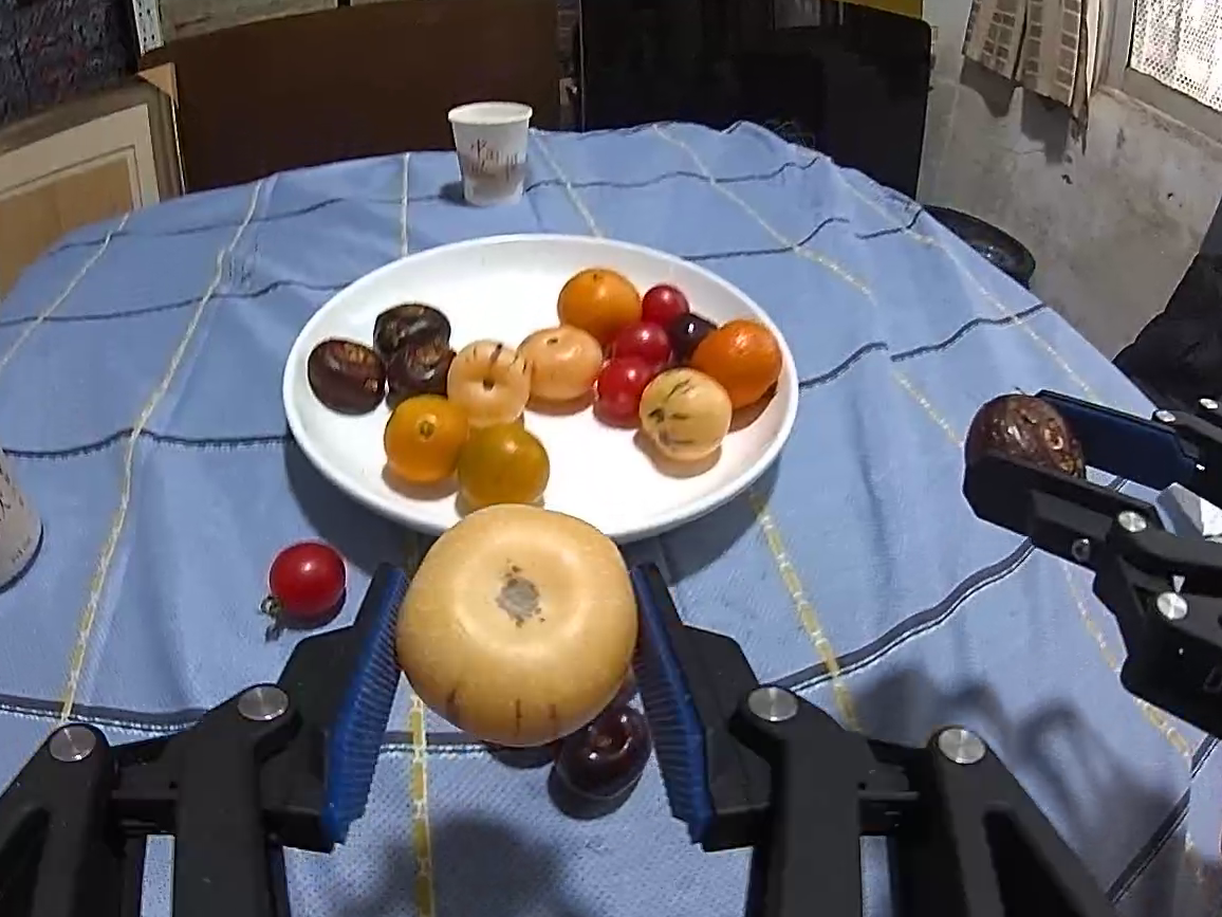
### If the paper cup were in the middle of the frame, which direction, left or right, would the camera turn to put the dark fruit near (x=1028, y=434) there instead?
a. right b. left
a. right

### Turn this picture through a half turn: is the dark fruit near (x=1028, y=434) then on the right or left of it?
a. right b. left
b. left

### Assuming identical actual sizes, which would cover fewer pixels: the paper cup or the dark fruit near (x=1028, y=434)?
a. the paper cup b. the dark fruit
a. the paper cup

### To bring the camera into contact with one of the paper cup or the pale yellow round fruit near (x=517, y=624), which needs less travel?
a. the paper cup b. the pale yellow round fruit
b. the pale yellow round fruit

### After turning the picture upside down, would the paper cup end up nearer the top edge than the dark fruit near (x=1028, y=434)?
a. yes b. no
b. no

